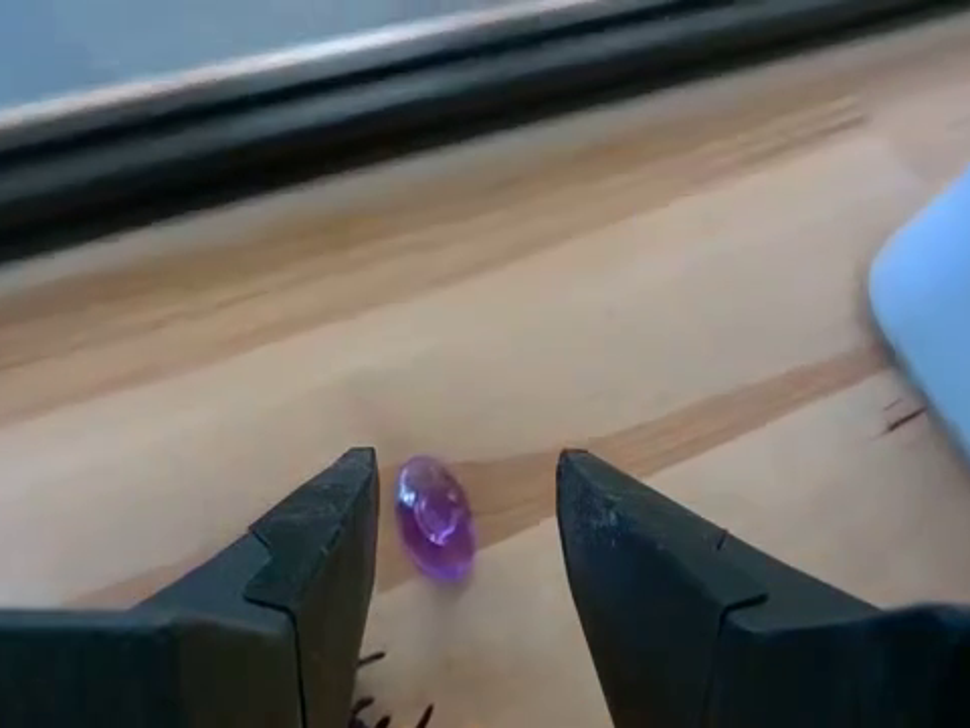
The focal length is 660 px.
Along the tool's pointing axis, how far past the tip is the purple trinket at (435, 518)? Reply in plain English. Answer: 15 mm in the pointing direction.
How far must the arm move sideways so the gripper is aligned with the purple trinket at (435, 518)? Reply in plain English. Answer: 6 mm left to line up with the purple trinket at (435, 518).
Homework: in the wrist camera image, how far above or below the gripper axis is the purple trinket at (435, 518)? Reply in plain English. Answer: Should be 16 mm down.
